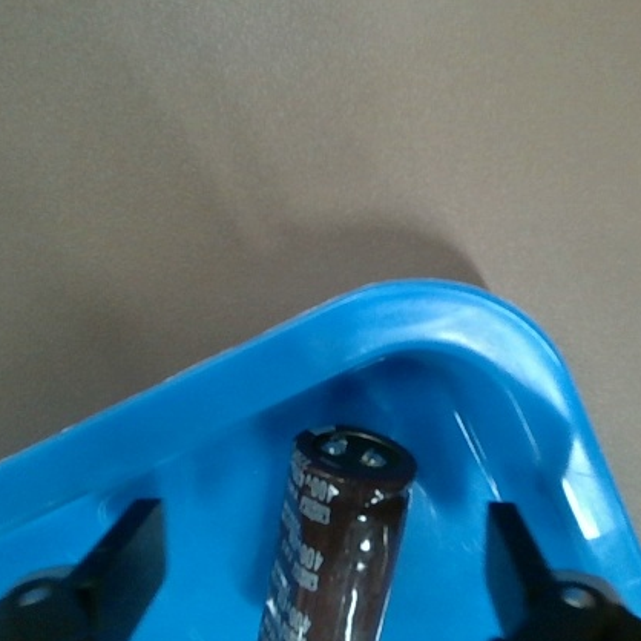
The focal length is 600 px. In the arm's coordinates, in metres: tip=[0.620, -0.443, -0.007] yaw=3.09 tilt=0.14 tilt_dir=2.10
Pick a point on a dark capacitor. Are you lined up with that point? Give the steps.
Dark capacitor: at (335, 552)
Spot straight below the gripper: (324, 537)
Offset right in the image ≈ 0.002 m
Offset up in the image ≈ 0.016 m (measured parallel to the ground, though from here the point appears below the landing spot)
Image right, in the arm's axes = (cos(yaw), sin(yaw)) = (cos(3.09), sin(3.09)) = (-0.999, 0.052)
Image up, in the arm's axes = (-sin(yaw), cos(yaw)) = (-0.052, -0.999)
Move = offset right * image right + offset up * image up = 0.002 * (-0.999, 0.052) + 0.016 * (-0.052, -0.999) = (-0.003, -0.016) m
Goal = tip + move = (0.620, -0.443) + (-0.003, -0.016) = (0.617, -0.459) m
Length of the move = sqrt((-0.003)^2 + (-0.016)^2) = 0.016 m
Lined up (within 0.02 m)? 0.016 < 0.02, so yes
